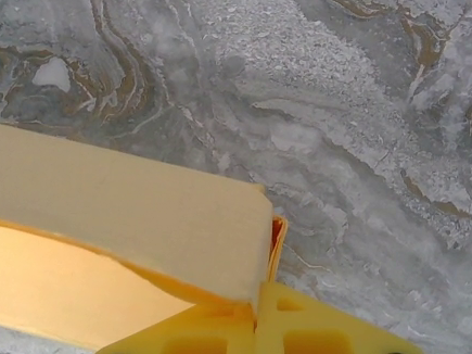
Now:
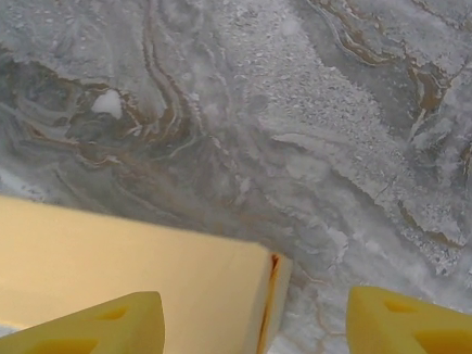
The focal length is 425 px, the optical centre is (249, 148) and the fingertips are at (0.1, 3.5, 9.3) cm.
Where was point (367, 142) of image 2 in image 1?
[361, 105]
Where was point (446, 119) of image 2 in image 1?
[447, 76]
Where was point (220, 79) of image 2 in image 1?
[187, 40]
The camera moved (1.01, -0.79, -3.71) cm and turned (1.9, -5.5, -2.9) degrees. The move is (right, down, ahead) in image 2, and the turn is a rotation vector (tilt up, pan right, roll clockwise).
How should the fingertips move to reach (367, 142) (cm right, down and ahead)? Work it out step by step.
In image 1: (361, 105)
Lens distortion: small
With the camera's turn undone = (361, 105) rotated by (-1.9, 5.5, 2.9) degrees = (407, 125)
Parallax in x = 407 - 367 = 40 px
Pixels from centre = 407 - 249 = 158 px
Depth = (focal length × move right - pixels from centre × move ahead) / parallax = (425 × 1.01 - 158 × (-3.71)) / 40 = (429.25 - (-586.18)) / 40 = 1015.43 / 40 = 25.4 cm
Right of the camera = (x - centre x) × depth / focal length = (367 - 249) × 25.4 / 425 = 7.1 cm
Down from the camera = (y - centre y) × depth / focal length = (142 - 148) × 25.4 / 425 = -0.4 cm
Offset = (right, down, depth) - fingertips = (7.1, -0.4, 25.4) - (0.1, 3.5, 9.3) = (7.0, -3.9, 16.1) cm
Between the fingers? no
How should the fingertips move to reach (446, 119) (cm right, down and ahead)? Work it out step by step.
In image 1: (447, 76)
Lens distortion: small
With the camera's turn undone = (447, 76) rotated by (-1.9, 5.5, 2.9) degrees = (501, 99)
Parallax in x = 501 - 446 = 55 px
Pixels from centre = 501 - 249 = 252 px
Depth = (focal length × move right - pixels from centre × move ahead) / parallax = (425 × 1.01 - 252 × (-3.71)) / 55 = (429.25 - (-934.92)) / 55 = 1364.17 / 55 = 24.8 cm
Right of the camera = (x - centre x) × depth / focal length = (446 - 249) × 24.8 / 425 = 11.5 cm
Down from the camera = (y - centre y) × depth / focal length = (119 - 148) × 24.8 / 425 = -1.7 cm
Offset = (right, down, depth) - fingertips = (11.5, -1.7, 24.8) - (0.1, 3.5, 9.3) = (11.4, -5.2, 15.5) cm
Between the fingers? no
